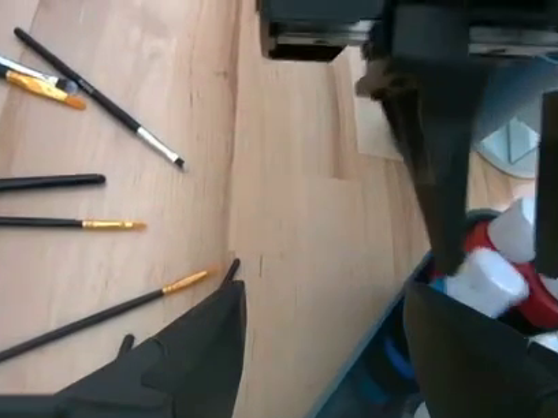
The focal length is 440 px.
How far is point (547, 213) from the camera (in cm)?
16.6
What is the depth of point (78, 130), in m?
0.270
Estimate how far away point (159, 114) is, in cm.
29.1
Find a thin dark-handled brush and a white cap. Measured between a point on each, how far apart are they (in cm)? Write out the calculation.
Thin dark-handled brush: pixel (67, 329), depth ≈ 22.2 cm
White cap: pixel (510, 227), depth ≈ 20.4 cm
Gap across the image ≈ 22.0 cm
Depth gap = 22.2 - 20.4 = 1.8 cm
Straight-line distance = √(gap across the image² + depth gap²) = √(22.0² + 1.8²) = 22.1 cm
